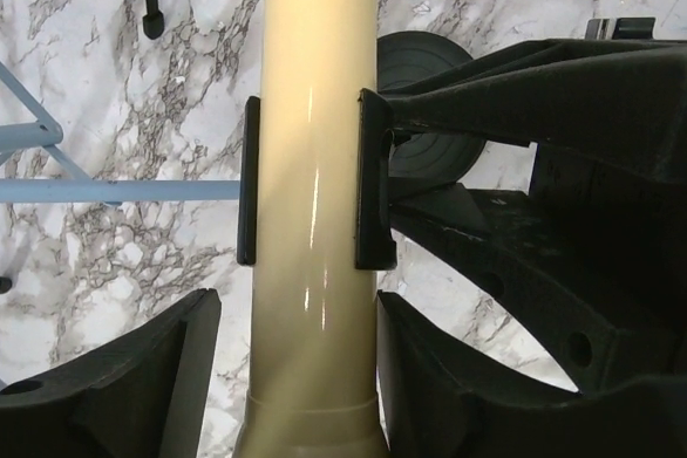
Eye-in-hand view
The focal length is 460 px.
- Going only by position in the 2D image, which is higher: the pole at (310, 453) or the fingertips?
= the fingertips
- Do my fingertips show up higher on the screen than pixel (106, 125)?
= no
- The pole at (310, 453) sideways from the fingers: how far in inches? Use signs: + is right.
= 0.2
